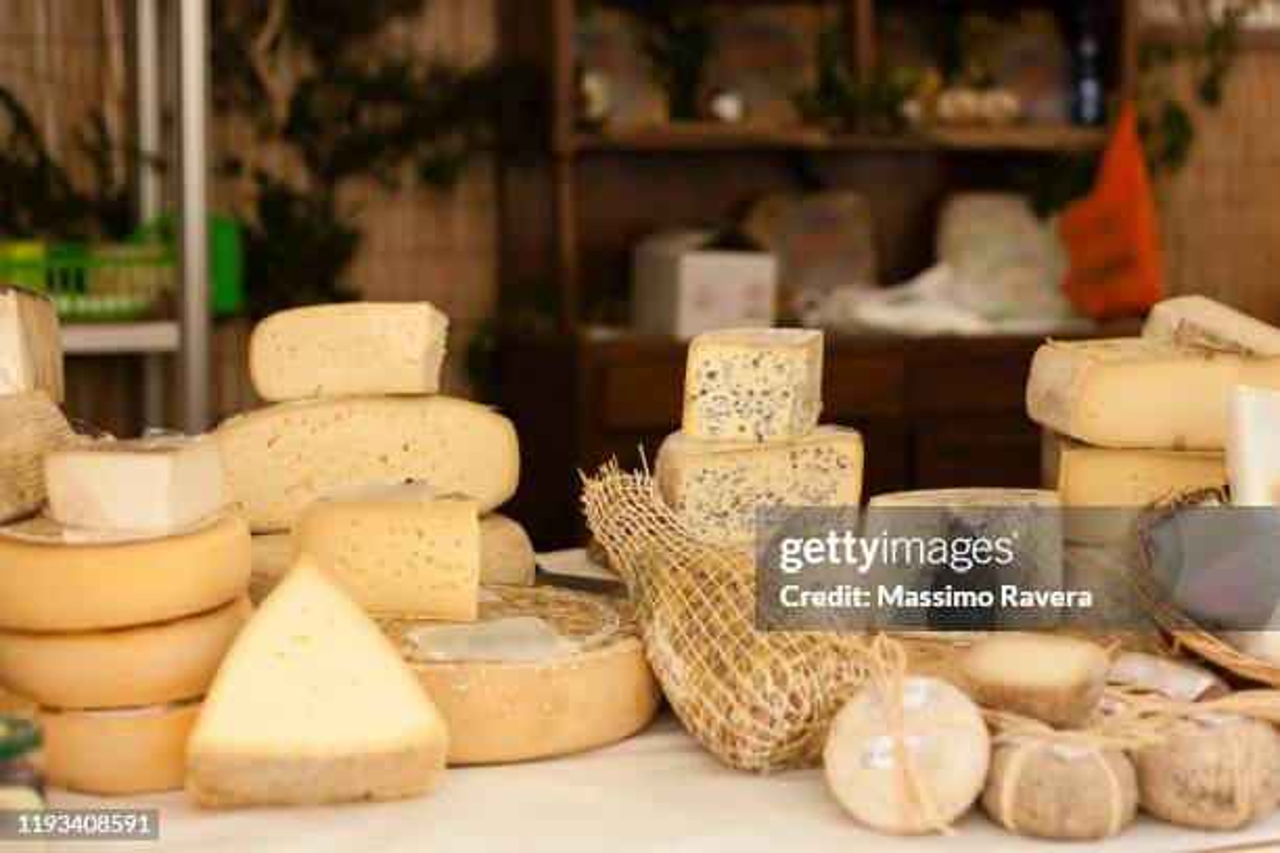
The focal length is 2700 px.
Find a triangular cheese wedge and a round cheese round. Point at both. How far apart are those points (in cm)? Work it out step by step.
Triangular cheese wedge: pixel (314, 709), depth ≈ 236.4 cm
Round cheese round: pixel (532, 674), depth ≈ 250.6 cm
Offset across the image ≈ 18.5 cm
Depth offset = 250.6 − 236.4 = 14.2 cm
Total distance = √(offset across the image² + depth offset²) = √(18.5² + 14.2²) = 23.3 cm
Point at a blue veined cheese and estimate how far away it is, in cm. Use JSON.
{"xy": [756, 479], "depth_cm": 284.1}
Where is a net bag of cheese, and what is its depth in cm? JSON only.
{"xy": [720, 634], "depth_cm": 251.2}
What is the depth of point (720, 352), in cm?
284.5
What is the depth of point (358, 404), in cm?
288.9
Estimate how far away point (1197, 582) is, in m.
2.561
